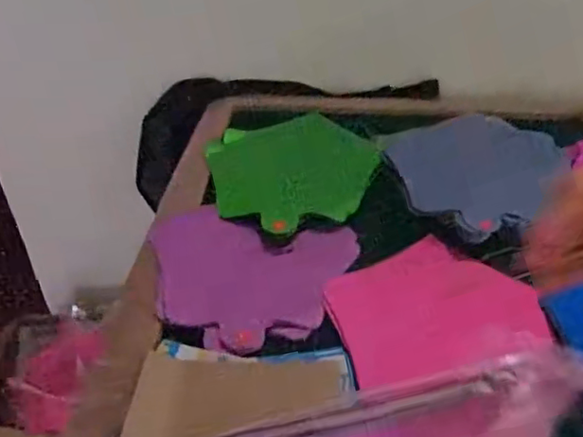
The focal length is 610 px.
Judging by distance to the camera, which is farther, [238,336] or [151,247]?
[151,247]

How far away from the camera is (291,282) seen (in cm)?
66.9

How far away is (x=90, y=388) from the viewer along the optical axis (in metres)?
0.53

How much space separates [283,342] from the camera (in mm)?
611

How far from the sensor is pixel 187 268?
0.68 meters

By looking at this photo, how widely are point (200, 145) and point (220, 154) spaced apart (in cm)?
5.7

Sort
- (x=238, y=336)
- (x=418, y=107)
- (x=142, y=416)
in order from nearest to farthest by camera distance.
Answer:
1. (x=142, y=416)
2. (x=238, y=336)
3. (x=418, y=107)

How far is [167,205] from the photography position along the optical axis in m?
0.79

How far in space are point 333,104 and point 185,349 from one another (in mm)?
579

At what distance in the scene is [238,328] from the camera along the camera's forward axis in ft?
2.04

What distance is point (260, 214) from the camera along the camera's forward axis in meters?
0.75

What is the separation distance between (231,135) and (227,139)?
0.01 metres

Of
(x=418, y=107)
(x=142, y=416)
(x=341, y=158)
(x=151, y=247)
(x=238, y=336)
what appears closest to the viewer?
(x=142, y=416)

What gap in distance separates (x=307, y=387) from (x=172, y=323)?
158 mm

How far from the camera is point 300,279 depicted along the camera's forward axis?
672mm

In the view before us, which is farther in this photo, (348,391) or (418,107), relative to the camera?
(418,107)

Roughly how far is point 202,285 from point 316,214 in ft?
0.57

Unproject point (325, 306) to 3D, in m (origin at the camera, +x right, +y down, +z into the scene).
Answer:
(0.036, 0.094, 0.644)

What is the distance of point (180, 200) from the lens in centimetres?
79.9

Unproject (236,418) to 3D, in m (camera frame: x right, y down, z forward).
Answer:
(-0.048, 0.172, 0.519)

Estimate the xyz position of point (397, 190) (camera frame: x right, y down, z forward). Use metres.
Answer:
(0.140, -0.037, 0.797)

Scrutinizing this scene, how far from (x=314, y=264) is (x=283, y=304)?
69mm

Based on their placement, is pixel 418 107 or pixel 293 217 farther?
pixel 418 107
